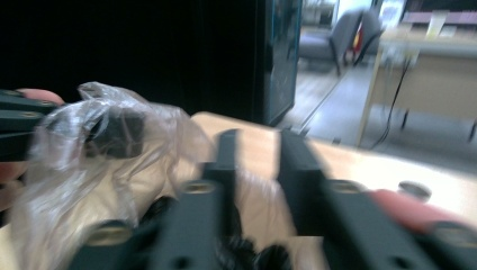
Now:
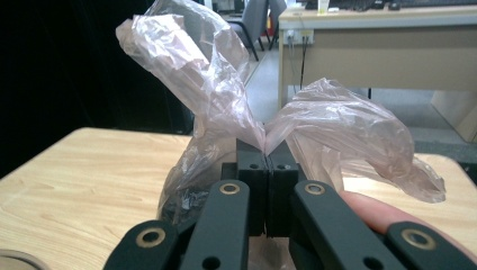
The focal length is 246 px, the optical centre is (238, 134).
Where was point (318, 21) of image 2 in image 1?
[426, 45]
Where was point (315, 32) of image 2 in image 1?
[420, 56]
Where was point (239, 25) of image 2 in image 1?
[325, 40]
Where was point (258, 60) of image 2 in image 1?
[339, 76]
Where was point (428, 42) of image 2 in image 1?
out of view
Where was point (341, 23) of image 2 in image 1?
[454, 49]
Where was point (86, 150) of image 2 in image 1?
[208, 130]
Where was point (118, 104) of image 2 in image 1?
[209, 98]
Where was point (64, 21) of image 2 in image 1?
[185, 22]
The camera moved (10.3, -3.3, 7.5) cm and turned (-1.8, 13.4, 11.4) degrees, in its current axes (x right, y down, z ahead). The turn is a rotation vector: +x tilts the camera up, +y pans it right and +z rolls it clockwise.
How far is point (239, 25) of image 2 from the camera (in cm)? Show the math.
Match in image 1: (325, 40)
Lens distortion: small
With the camera's turn undone = (325, 40) rotated by (1.8, -13.4, -11.4) degrees = (245, 26)
Disparity in x = 245 - 239 = 6 px, too small to triangulate
Depth: about 296.3 cm
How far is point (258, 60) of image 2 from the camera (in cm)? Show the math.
Match in image 1: (339, 76)
Lens distortion: small
With the camera's turn undone = (339, 76) rotated by (1.8, -13.4, -11.4) degrees = (264, 59)
Disparity in x = 264 - 258 = 6 px, too small to triangulate
Depth: about 324.6 cm
